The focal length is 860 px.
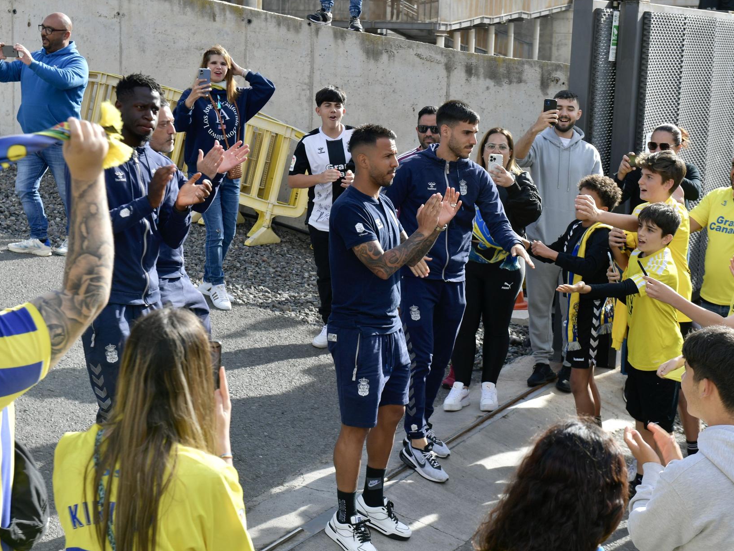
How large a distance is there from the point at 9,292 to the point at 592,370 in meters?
4.80

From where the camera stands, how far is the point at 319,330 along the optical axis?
7621mm

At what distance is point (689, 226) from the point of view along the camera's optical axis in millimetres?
6428

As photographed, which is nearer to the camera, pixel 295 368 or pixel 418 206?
pixel 418 206

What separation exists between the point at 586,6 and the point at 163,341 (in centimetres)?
577

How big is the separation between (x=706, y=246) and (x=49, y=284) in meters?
5.84

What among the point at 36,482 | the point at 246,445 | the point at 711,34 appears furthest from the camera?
the point at 711,34

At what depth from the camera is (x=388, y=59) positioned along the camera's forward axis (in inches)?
412

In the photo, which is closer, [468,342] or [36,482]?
[36,482]

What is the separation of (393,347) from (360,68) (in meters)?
6.64

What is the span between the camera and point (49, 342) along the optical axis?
7.10 feet

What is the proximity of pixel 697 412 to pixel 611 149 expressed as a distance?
502 centimetres

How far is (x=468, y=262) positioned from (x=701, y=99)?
3794 millimetres

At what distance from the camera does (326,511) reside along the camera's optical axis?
4786mm

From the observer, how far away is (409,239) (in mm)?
4393

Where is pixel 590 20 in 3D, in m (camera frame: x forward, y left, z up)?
(7.06, -1.83, 2.09)

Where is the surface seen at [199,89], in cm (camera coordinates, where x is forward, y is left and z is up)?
(685, 132, 146)

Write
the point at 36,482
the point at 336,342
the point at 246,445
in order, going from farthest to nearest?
the point at 246,445
the point at 336,342
the point at 36,482

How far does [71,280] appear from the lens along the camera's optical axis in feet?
7.25

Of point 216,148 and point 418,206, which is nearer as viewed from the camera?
point 216,148

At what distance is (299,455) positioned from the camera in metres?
5.43

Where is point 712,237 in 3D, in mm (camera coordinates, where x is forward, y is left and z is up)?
(7093, -2858, 311)

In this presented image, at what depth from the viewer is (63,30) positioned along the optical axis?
7.42m
